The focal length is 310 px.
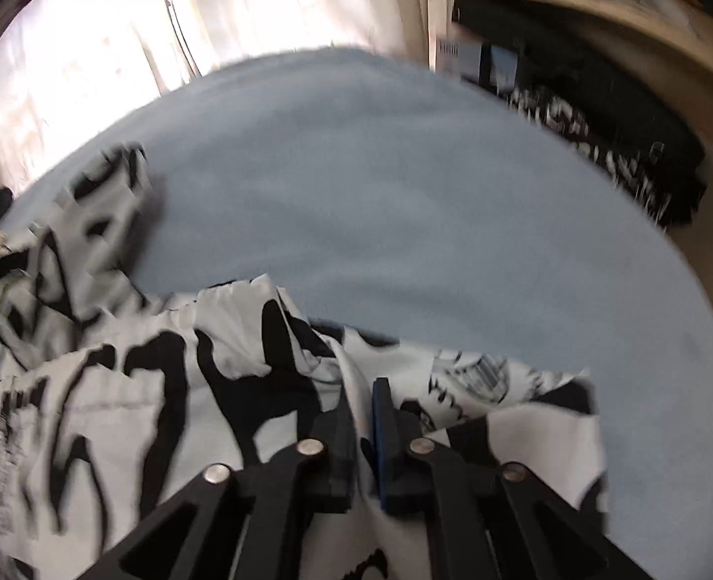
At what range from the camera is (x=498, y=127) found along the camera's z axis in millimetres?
279

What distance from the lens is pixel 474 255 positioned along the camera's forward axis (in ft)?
0.547

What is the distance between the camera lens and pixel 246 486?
0.062 metres

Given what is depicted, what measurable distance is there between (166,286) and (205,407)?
0.098 m

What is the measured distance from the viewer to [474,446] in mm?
95

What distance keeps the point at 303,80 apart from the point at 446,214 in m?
0.408

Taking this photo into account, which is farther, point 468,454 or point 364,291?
point 364,291

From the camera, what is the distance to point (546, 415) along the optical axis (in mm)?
97

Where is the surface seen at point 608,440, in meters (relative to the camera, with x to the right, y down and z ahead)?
(0.119, 0.069, 0.093)

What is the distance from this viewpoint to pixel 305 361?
119 mm

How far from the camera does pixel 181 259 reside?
0.186 metres

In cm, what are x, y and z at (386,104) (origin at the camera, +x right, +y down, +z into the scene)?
(3.5, -22.7, 32.0)

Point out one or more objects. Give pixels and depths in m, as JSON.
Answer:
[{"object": "blue bed", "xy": [412, 190], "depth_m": 0.208}]

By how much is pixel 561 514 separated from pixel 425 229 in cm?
16.5

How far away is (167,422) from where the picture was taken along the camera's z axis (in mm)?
108

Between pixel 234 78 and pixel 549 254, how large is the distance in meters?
0.702

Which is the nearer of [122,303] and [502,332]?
[502,332]
